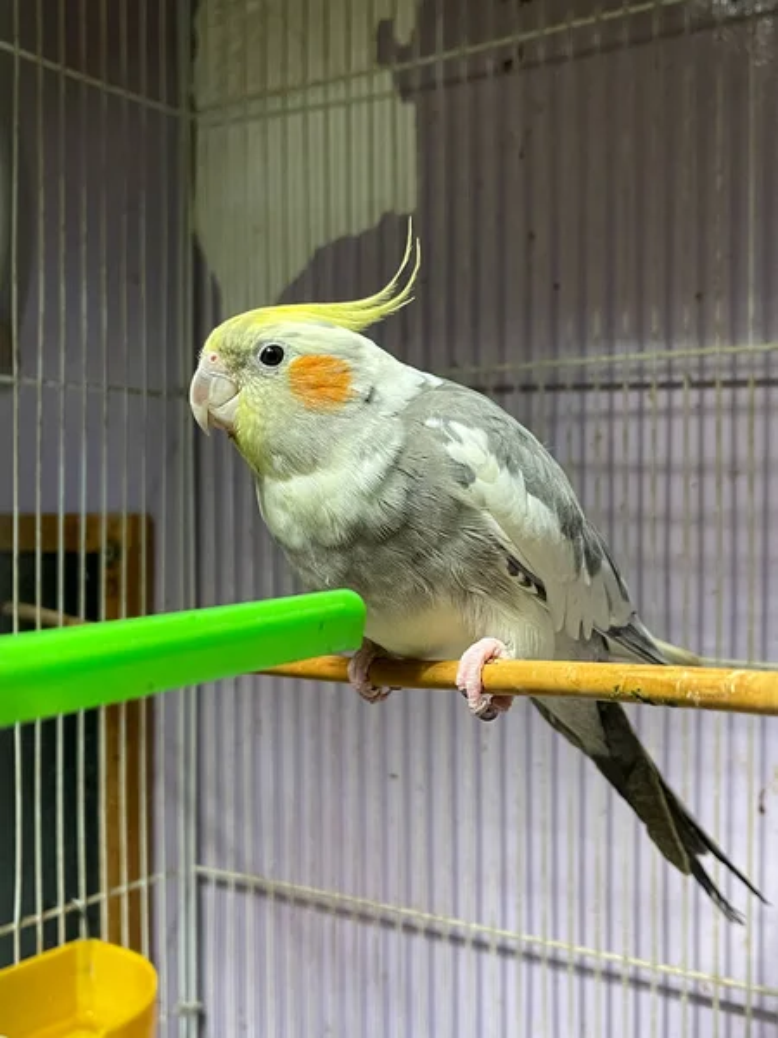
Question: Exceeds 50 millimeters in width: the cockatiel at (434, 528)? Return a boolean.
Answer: true

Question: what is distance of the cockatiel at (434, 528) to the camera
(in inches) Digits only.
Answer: 18.9

